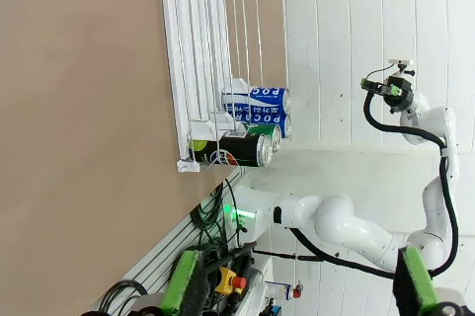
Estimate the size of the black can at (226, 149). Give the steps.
Actual size ~ 13.5 cm
Edge pixels: (191, 149), (272, 149)
Size in the image = 272 - 191 = 81 px
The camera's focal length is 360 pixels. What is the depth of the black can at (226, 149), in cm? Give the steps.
Depth = focal length * actual size / size in the image = 360 * 13.5 / 81 = 60.0 cm
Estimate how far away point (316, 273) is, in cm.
237.1
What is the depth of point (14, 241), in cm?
30.4
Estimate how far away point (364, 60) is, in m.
1.922
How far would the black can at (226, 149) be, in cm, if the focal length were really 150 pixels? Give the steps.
Depth = focal length * actual size / size in the image = 150 * 13.5 / 81 = 25.0 cm
